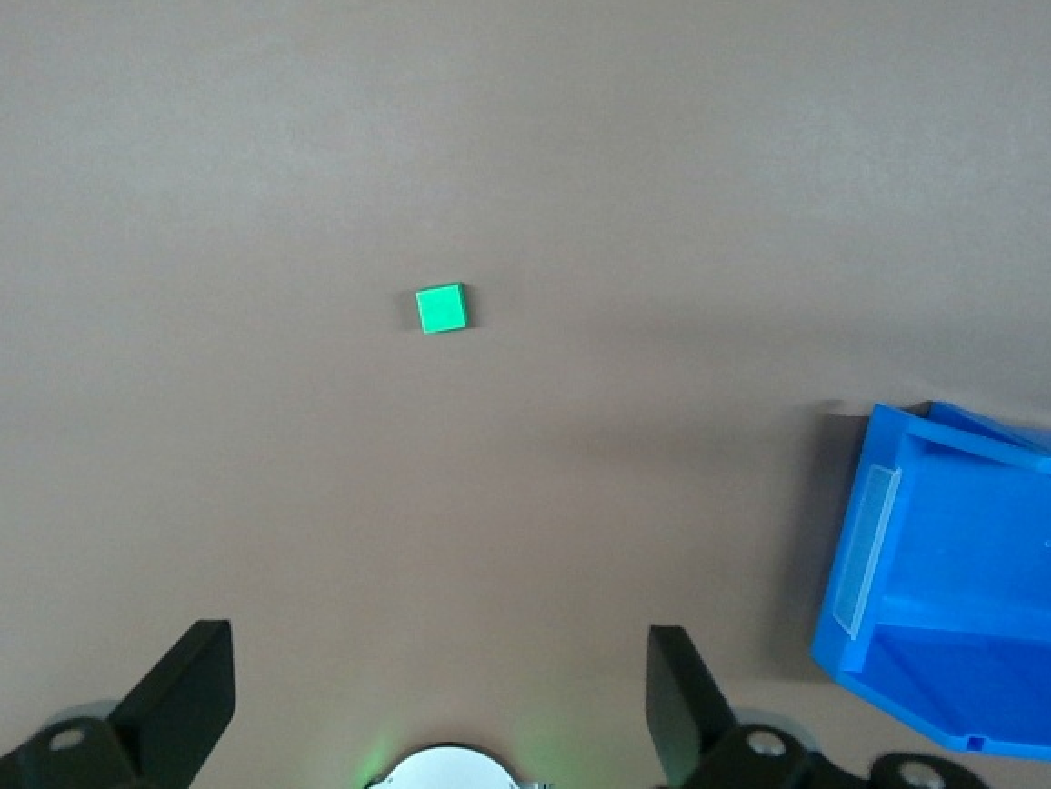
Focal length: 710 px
Is a finger opening of 9.2 cm wide enough for the green cube at <442, 308>?
Yes.
I need the green cube at <442, 308> at the empty blue bin at <919, 560>. Do I move it left or right in the picture?
Right.
Considering only the image's vertical axis, to reach the empty blue bin at <919, 560>, which way does the green cube at <442, 308> need to move?
Down.
